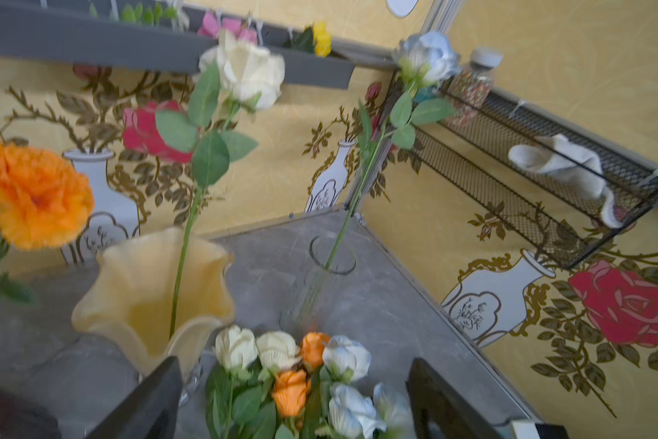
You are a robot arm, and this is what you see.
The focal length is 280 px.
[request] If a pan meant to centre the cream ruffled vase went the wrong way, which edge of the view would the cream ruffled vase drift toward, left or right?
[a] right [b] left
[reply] [b] left
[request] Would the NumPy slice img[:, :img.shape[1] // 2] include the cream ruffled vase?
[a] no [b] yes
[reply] [b] yes
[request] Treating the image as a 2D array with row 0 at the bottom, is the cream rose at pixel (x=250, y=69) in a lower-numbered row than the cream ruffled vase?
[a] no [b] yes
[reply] [a] no
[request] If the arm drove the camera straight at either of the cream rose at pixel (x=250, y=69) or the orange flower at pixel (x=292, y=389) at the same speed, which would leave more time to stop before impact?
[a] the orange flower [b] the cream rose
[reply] [a] the orange flower
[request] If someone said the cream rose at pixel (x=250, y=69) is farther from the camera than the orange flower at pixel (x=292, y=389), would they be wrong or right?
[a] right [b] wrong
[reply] [b] wrong
